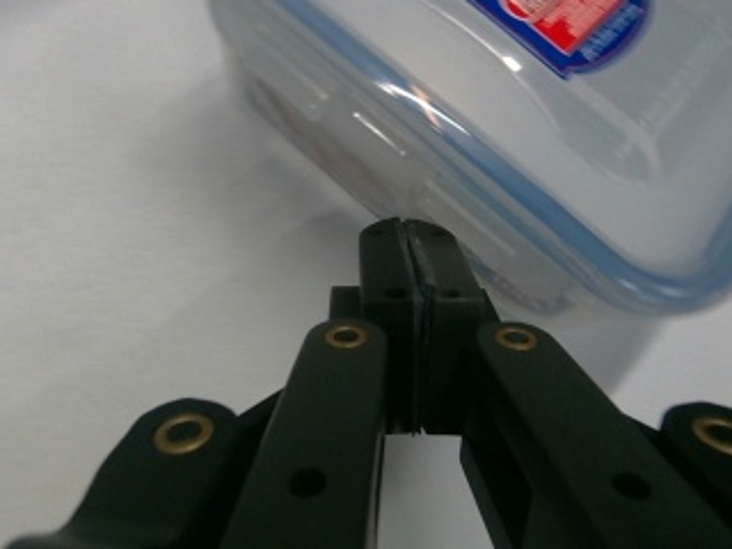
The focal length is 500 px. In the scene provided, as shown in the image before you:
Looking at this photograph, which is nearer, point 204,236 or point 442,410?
point 442,410

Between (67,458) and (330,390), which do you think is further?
(67,458)

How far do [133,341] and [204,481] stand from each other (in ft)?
0.215

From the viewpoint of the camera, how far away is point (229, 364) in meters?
0.110

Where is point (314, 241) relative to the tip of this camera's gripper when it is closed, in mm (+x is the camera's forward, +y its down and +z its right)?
(13, -10, -23)

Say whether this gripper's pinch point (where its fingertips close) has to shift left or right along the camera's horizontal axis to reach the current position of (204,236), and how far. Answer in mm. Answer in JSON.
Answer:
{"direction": "left", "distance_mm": 49}

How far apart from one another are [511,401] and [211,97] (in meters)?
0.113

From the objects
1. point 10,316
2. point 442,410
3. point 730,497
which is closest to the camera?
point 730,497

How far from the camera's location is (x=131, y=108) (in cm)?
12.8

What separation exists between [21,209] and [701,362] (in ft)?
0.575

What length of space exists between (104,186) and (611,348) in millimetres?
132

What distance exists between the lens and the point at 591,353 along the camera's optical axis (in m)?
0.121

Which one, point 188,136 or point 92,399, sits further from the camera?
point 188,136

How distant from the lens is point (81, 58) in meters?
0.130

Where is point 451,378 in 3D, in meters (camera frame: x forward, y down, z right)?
(0.082, 0.017, 0.014)

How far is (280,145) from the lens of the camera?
0.131m

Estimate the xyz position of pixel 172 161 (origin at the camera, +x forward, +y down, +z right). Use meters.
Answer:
(0.125, -0.029, -0.049)

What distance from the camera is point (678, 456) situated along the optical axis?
0.185 ft

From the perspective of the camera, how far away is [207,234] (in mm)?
120

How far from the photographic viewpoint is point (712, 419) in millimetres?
60

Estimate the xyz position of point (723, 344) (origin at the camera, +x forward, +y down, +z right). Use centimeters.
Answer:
(13.6, 1.9, 9.9)

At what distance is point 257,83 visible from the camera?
0.432 feet

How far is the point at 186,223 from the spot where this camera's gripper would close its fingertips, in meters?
0.056

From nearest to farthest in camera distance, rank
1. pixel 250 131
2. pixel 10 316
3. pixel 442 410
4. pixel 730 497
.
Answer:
pixel 730 497 → pixel 442 410 → pixel 10 316 → pixel 250 131

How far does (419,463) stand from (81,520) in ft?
0.249

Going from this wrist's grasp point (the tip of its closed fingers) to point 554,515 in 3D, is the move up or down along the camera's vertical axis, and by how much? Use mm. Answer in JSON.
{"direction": "down", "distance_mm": 23}
